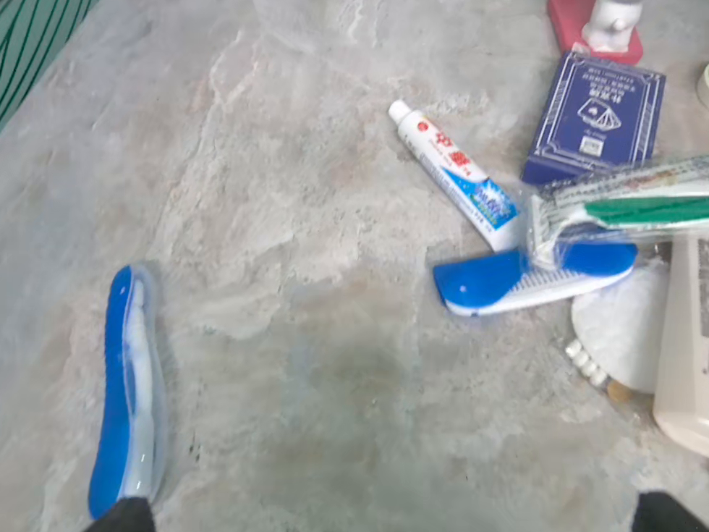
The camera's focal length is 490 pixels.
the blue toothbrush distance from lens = 8.1 in
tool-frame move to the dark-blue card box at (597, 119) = 4.5 in to the right, then 0.8 in up, then 8.0 in forward
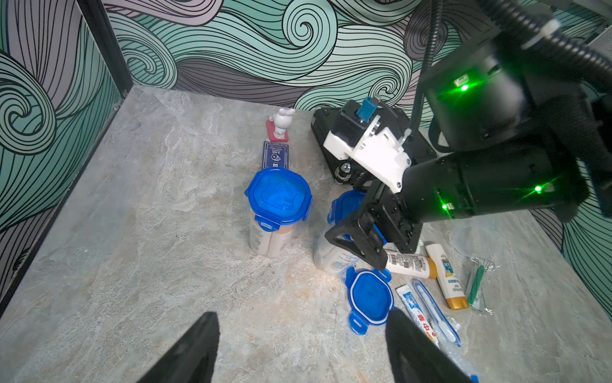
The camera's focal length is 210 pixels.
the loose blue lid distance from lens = 14.8 in
